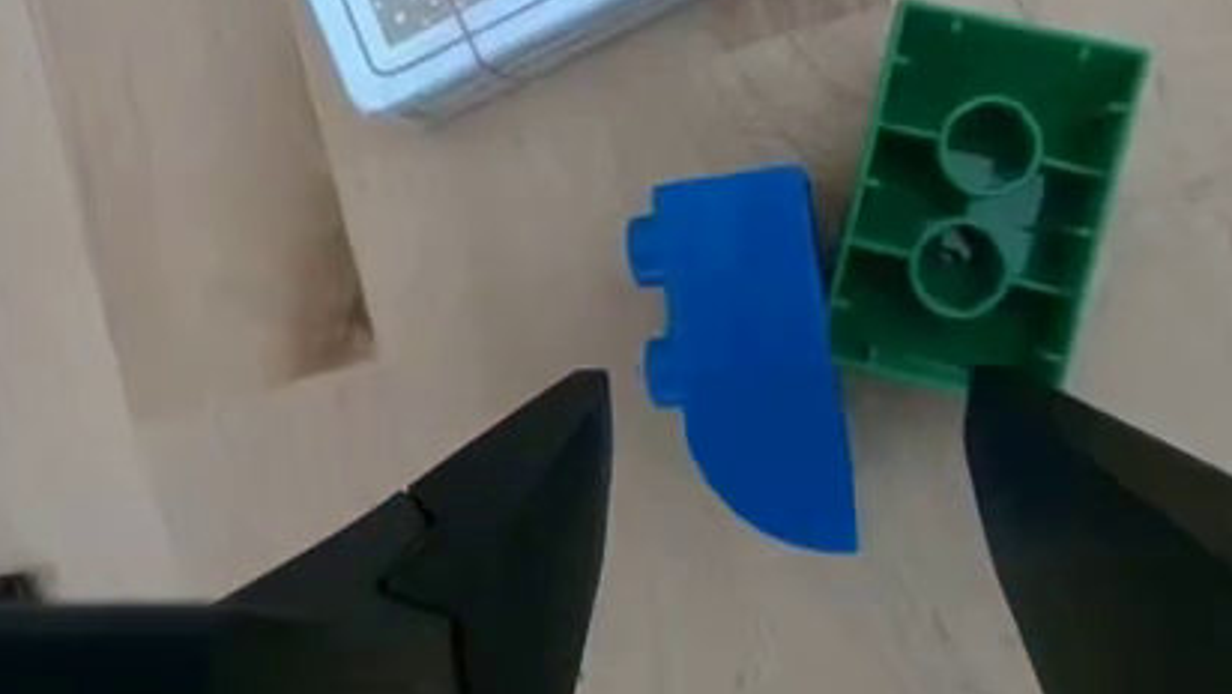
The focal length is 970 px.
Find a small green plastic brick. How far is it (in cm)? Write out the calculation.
Location: (1009, 97)
Edges: (939, 385), (1024, 24)
Size in the image = √((1024 − 939)² + (385 − 24)²) = 371 px
Actual size ≈ 4.7 cm
Distance from the camera = focal length × actual size ÷ size in the image = 970 × 4.7 ÷ 371 = 12.3 cm
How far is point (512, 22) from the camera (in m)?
0.134
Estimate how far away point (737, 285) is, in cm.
11.8
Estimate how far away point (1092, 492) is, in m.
0.077
